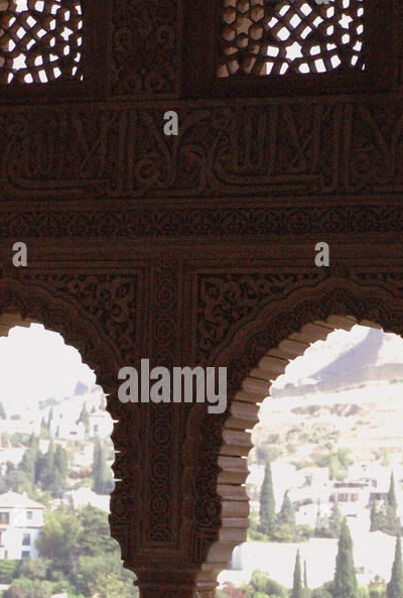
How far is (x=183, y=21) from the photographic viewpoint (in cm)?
480

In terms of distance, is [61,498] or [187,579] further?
[61,498]

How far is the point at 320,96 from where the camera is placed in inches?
184

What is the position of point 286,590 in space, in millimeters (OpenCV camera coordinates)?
(314, 1068, 5876)

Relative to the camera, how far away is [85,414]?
21.5ft

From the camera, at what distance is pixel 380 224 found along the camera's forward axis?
15.0 feet

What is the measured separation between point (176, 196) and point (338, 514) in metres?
1.68

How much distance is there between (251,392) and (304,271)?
1.29 feet

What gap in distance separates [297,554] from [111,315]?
59.4 inches

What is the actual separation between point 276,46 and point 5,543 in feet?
8.13

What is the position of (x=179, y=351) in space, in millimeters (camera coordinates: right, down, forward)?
(-64, 155, 4773)

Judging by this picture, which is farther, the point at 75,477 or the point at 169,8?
the point at 75,477

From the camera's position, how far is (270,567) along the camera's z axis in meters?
5.95

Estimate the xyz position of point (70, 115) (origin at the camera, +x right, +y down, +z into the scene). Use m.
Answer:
(-0.39, -0.54, 4.86)

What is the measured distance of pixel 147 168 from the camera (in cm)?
477

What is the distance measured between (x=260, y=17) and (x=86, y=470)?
2324 millimetres

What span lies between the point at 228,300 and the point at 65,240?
52 cm

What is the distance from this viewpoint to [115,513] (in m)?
4.77

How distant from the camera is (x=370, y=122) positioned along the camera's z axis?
181 inches

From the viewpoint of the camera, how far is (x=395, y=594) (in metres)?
5.68

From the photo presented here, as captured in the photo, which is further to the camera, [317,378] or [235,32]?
[317,378]
